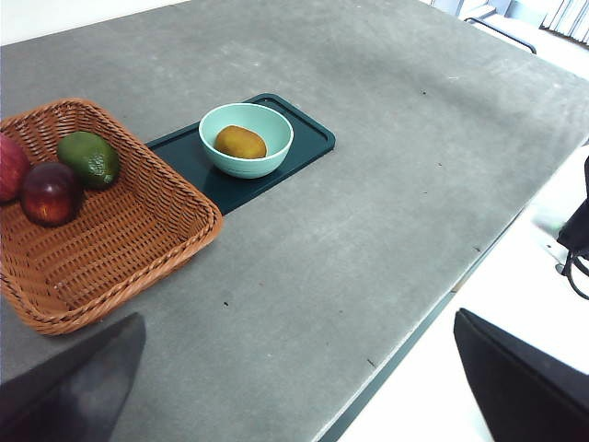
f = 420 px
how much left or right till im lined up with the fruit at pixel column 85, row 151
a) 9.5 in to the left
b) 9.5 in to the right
a
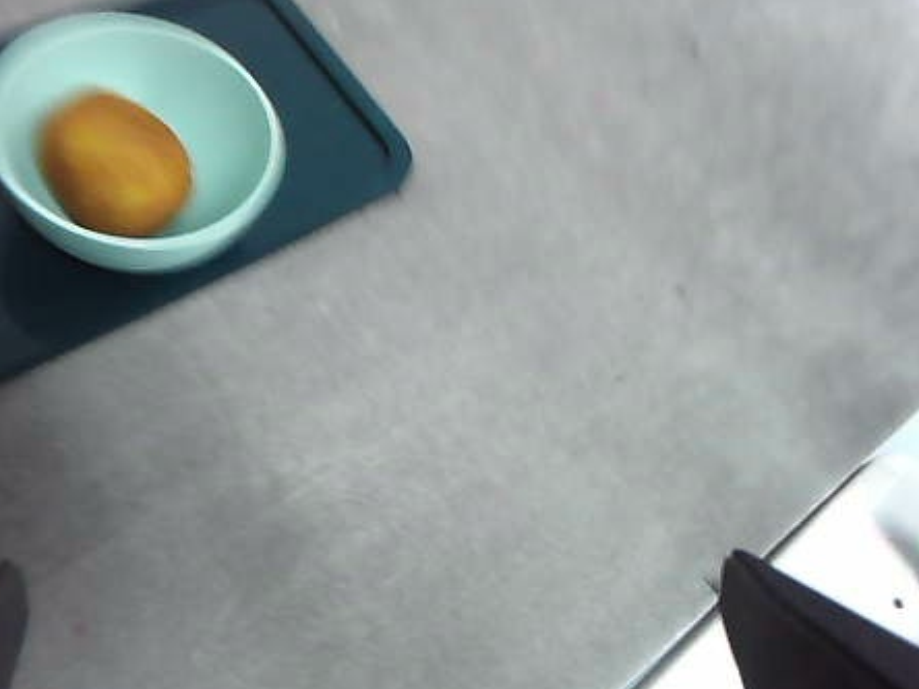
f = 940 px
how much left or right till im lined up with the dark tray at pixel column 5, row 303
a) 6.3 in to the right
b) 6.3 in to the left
b
